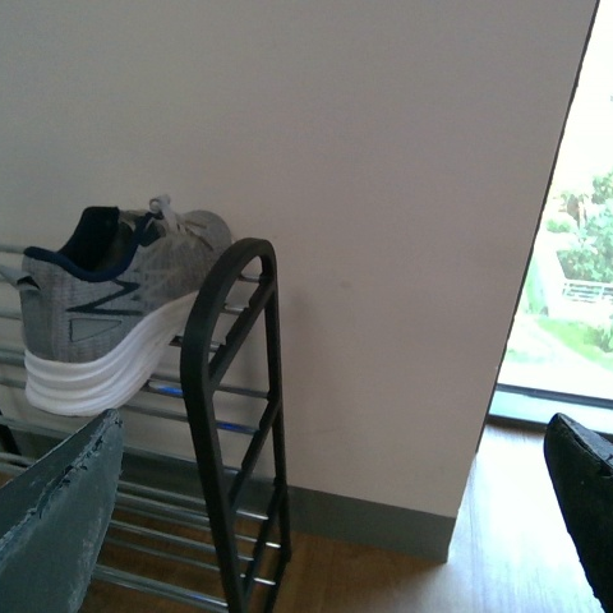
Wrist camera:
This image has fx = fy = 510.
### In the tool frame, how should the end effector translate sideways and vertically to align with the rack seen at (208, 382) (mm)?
Left 68 millimetres, down 153 millimetres.

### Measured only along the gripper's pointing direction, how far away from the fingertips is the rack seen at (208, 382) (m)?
0.210 metres.

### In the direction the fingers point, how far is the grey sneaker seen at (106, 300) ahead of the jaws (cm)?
24.6 centimetres.

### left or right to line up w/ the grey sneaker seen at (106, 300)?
Left.

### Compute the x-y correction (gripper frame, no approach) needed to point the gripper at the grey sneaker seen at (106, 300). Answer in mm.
Left 143 millimetres, down 107 millimetres.

